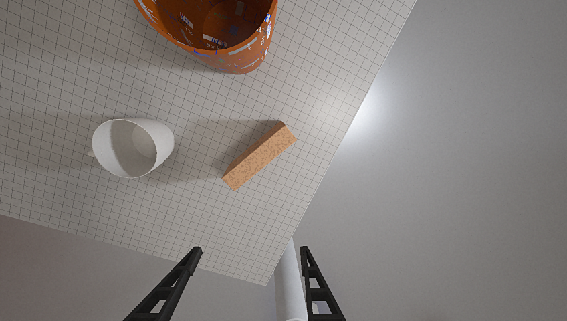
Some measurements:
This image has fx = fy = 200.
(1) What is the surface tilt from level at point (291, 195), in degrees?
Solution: 0
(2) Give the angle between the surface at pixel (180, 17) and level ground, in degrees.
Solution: 88
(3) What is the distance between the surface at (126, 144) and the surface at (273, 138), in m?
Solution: 0.274
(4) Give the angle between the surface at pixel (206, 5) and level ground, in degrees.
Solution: 86
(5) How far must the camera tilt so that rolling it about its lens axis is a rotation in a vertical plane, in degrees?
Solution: 73
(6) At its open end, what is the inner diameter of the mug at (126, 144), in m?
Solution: 0.090
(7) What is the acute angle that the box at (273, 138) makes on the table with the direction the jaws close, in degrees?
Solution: 38
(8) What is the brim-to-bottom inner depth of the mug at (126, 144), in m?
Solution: 0.079
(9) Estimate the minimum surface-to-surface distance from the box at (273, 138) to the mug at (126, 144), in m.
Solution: 0.101
